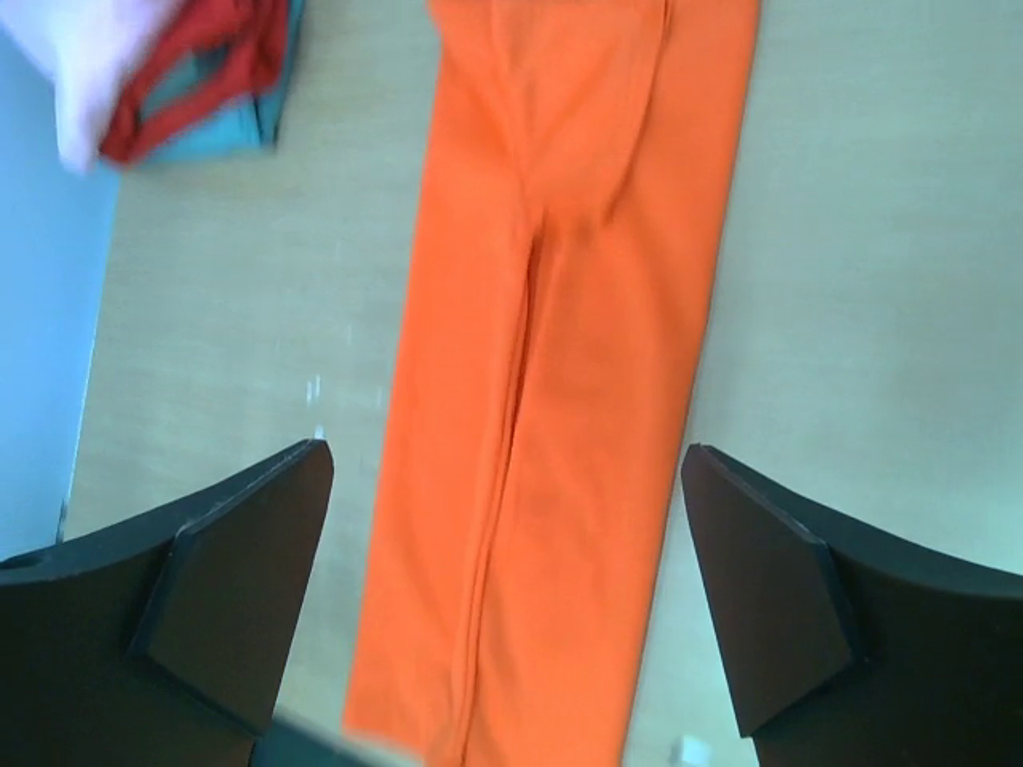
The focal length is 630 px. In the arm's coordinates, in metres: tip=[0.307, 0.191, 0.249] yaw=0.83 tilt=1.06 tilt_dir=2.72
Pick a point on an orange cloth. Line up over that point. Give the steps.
Orange cloth: at (587, 115)
Where the gripper would land: (707, 452)
Offset right in the image ~ -0.068 m
Offset up in the image ~ 0.214 m
Image right, in the arm's axes = (cos(yaw), sin(yaw)) = (cos(0.83), sin(0.83)) = (0.675, 0.738)
Image up, in the arm's axes = (-sin(yaw), cos(yaw)) = (-0.738, 0.675)
Move = offset right * image right + offset up * image up = -0.068 * (0.675, 0.738) + 0.214 * (-0.738, 0.675) = (-0.204, 0.094) m
Target = tip + move = (0.307, 0.191) + (-0.204, 0.094) = (0.103, 0.285) m
Length of the move = sqrt((-0.204)**2 + 0.094**2) = 0.225 m
Lined up before the move (within 0.02 m)? 0.225 >= 0.02, so no
